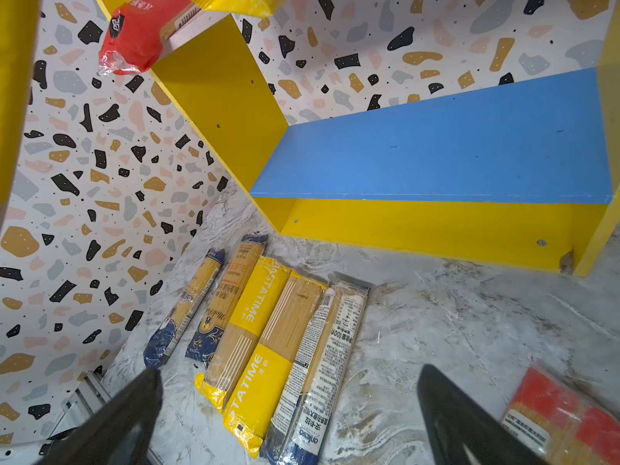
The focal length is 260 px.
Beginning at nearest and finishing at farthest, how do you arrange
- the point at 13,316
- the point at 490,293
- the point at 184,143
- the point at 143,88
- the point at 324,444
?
the point at 324,444
the point at 490,293
the point at 13,316
the point at 143,88
the point at 184,143

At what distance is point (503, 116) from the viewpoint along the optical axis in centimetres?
36.6

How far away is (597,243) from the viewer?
30.7cm

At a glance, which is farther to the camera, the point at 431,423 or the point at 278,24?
the point at 278,24

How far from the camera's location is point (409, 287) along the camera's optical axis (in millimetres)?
435

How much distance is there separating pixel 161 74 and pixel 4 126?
28.0cm

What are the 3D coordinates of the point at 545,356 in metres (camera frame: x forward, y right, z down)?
(0.327, 0.273, 0.135)

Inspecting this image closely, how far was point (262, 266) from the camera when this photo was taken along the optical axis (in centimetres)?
55.9

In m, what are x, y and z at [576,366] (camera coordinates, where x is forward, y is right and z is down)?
(0.314, 0.293, 0.139)

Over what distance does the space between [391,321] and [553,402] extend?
182mm

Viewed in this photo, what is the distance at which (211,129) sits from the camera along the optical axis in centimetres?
44.4

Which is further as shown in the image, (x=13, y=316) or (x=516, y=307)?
(x=13, y=316)

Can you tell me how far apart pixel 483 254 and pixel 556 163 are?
0.486ft

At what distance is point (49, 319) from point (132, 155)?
435 mm

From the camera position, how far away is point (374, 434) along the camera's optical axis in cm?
34.7

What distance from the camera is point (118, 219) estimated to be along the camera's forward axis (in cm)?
68.2

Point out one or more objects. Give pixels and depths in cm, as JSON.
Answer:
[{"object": "marble floor", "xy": [467, 322], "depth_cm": 37.7}]

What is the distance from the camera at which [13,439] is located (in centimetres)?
54.4
